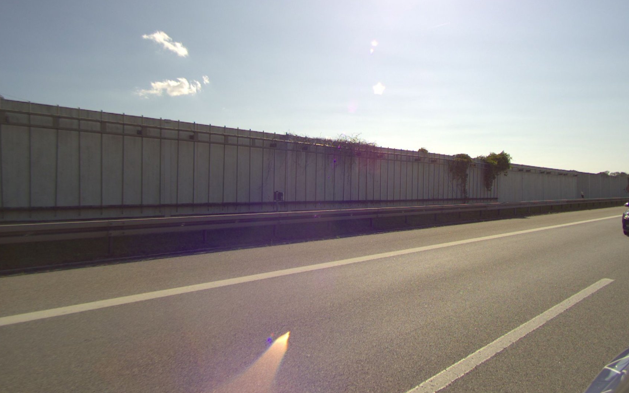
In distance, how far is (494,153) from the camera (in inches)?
879

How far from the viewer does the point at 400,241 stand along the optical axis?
390 inches

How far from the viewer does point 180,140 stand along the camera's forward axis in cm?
983

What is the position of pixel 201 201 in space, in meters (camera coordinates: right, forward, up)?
(-3.22, 10.57, -0.13)

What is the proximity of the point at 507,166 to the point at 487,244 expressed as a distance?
1475 cm

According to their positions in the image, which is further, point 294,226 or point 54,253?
point 294,226

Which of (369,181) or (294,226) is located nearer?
(294,226)

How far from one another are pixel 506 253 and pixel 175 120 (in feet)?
29.6

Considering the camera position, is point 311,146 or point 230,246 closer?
point 230,246

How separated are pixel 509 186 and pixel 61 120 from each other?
23.8m

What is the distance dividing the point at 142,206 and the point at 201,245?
2.13m

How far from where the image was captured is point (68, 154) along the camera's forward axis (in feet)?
28.0

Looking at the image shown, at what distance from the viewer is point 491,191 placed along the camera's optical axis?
2187 centimetres

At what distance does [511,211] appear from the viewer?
68.2 feet

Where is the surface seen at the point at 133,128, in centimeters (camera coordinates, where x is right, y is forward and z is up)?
(-460, 942, 166)

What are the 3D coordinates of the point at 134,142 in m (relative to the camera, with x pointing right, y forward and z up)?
(-4.59, 9.42, 1.34)

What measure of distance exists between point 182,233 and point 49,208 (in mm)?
2918

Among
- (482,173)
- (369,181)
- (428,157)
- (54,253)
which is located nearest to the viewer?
(54,253)

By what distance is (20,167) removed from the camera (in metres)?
8.00

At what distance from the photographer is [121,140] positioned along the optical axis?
30.3 ft

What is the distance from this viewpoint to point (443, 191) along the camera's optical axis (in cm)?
1851

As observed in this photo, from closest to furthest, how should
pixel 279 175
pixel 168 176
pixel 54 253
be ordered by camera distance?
pixel 54 253, pixel 168 176, pixel 279 175

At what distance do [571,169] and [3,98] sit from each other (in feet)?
122
